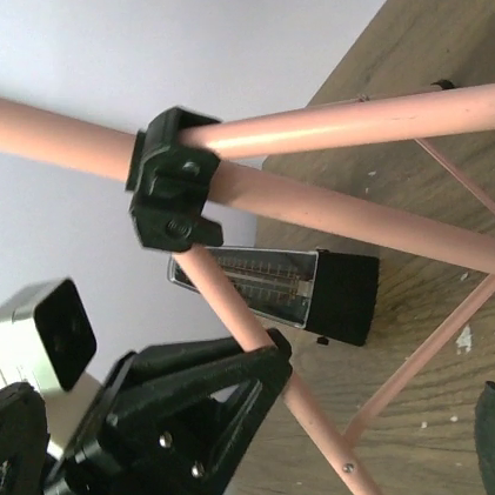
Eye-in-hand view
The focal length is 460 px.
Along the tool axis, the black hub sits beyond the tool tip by 3 in.
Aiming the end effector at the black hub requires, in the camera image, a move up.
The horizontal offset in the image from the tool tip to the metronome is 3 in to the right.
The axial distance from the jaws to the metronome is 13 in.
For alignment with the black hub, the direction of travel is left.
